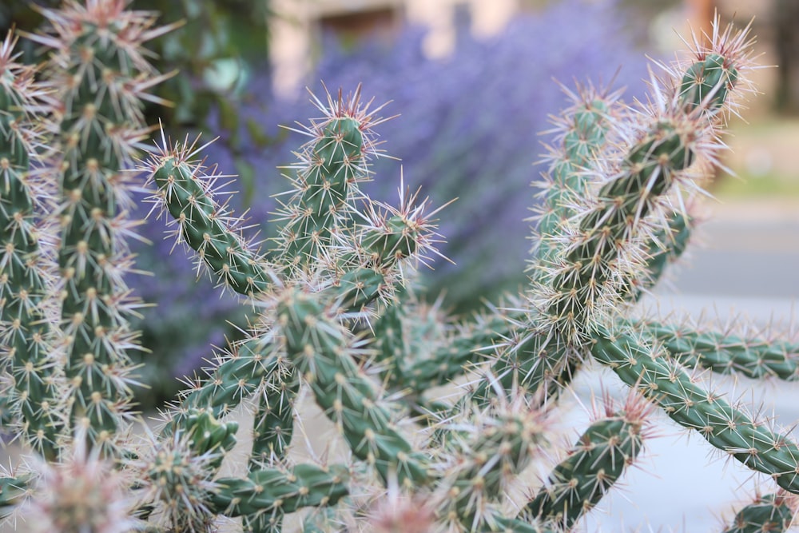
Q: How far is the cactus segment seen at (346, 391) from me, looking through this camera, in metres? Number only.
A: 0.586
Q: Give me the depth of the spot at pixel (124, 67). [metres] Number only.
A: 0.569
Q: Depth of the spot at pixel (7, 151) from the viewer, in metres? Number only.
A: 0.653
Q: how far between the spot at pixel (89, 139) and the cactus segment seen at (346, 391)
[metres] Number only.
A: 0.170
Q: Tell me the distance from the camera to the spot at pixel (89, 139). [metres] Number only.
A: 0.570
Q: I'd like the distance from the camera to the spot at pixel (363, 391). [metres] Number only.
A: 0.590
